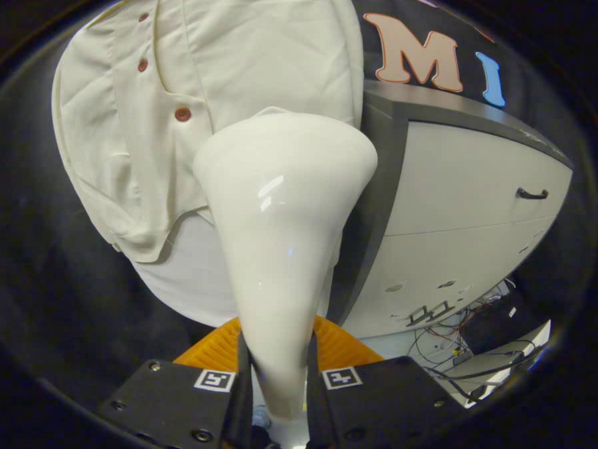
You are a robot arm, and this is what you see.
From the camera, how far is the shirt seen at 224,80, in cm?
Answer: 14 centimetres.
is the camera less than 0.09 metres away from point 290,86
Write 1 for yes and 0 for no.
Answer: 0
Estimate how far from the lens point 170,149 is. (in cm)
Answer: 16 centimetres.
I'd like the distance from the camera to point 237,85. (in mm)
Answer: 140 millimetres.
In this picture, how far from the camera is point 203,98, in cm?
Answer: 14 centimetres.
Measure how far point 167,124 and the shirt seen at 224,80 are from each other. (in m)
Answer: 0.07 metres.
